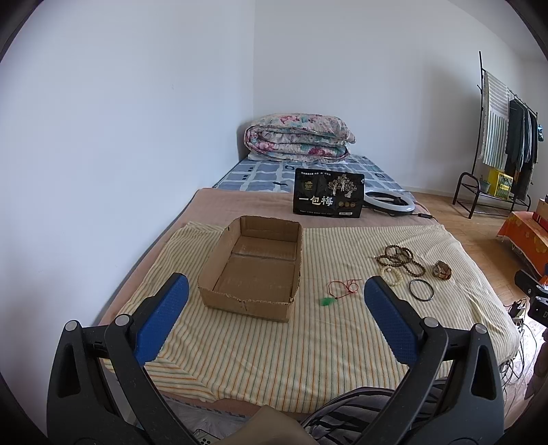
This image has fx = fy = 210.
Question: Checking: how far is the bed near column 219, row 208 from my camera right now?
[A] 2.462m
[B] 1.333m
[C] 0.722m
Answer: [C]

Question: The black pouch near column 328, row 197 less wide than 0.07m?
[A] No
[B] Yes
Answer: [A]

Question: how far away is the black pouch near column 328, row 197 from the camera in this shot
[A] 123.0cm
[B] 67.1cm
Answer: [B]

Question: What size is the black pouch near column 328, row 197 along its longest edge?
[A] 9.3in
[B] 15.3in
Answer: [A]

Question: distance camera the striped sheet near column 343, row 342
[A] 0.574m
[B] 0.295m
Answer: [B]

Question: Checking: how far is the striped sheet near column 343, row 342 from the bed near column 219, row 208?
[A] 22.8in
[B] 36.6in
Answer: [A]

